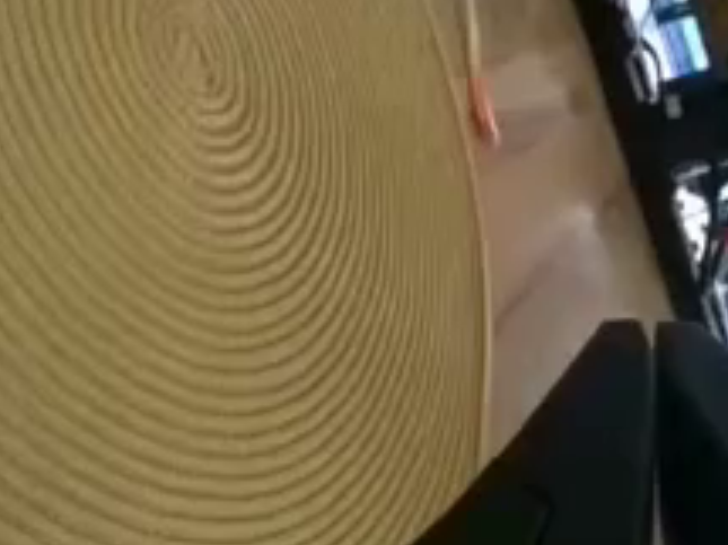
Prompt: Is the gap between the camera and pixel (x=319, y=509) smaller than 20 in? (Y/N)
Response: Y

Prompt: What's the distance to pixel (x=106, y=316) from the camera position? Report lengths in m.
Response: 0.260 m

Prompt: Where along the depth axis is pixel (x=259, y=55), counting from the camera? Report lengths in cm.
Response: 34.4 cm

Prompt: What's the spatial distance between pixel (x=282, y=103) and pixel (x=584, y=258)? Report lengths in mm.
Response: 278 mm

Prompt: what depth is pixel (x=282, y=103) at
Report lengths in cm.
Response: 35.0 cm

